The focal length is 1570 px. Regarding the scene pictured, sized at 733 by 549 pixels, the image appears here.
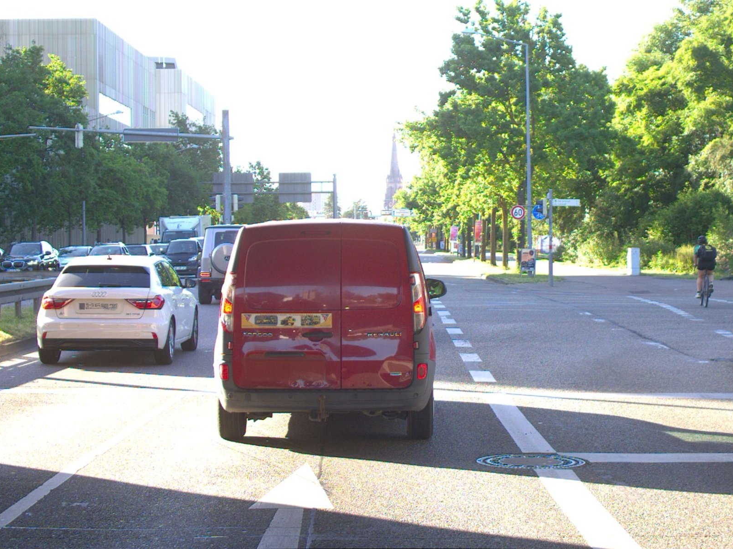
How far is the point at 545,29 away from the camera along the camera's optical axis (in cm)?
6607

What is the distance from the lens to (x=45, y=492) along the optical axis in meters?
9.90

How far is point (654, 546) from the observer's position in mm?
8280

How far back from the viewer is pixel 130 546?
8.21 meters

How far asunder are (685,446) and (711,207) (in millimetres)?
61005

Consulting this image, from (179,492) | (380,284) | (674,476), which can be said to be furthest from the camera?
(380,284)

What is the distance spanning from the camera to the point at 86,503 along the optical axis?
954cm

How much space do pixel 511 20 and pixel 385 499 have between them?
60197mm

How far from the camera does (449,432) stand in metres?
13.4

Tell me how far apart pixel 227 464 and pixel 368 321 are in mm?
1525

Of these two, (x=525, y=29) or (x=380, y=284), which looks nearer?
(x=380, y=284)

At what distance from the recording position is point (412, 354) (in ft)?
39.0

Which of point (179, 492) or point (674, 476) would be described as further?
point (674, 476)

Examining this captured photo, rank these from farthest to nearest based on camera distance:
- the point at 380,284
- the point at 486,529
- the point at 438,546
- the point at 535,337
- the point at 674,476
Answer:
the point at 535,337 > the point at 380,284 > the point at 674,476 > the point at 486,529 > the point at 438,546

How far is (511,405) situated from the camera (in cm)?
1549

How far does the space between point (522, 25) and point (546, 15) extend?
6.78ft

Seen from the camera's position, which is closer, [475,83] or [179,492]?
[179,492]

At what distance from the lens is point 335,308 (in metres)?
11.9

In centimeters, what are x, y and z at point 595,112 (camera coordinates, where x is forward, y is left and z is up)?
(6558, -960, 673)

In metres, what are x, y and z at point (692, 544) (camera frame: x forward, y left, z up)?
(8.29, -1.72, -1.42)

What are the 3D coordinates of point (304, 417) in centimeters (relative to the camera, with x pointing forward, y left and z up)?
(1192, 47, -108)

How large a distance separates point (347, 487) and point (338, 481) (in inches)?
13.9

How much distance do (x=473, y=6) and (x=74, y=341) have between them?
52176 millimetres
